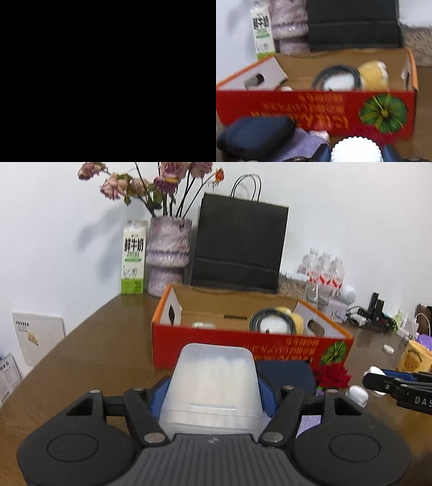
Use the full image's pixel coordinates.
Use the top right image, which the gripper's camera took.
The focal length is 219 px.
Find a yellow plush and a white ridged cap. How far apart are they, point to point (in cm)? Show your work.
Yellow plush: pixel (374, 74), depth ≈ 36.2 cm
White ridged cap: pixel (355, 159), depth ≈ 13.7 cm
Offset in the image plane ≈ 8.5 cm
Depth offset = 36.2 - 13.7 = 22.5 cm
Straight-line distance = sqrt(offset in the image plane^2 + depth offset^2) = sqrt(8.5^2 + 22.5^2) = 24.1 cm
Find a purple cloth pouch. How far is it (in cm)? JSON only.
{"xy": [301, 144], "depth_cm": 24.9}
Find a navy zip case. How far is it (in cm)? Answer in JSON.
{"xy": [257, 138], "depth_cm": 21.2}
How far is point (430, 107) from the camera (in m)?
0.36
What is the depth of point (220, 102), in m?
0.32
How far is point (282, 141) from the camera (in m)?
0.22
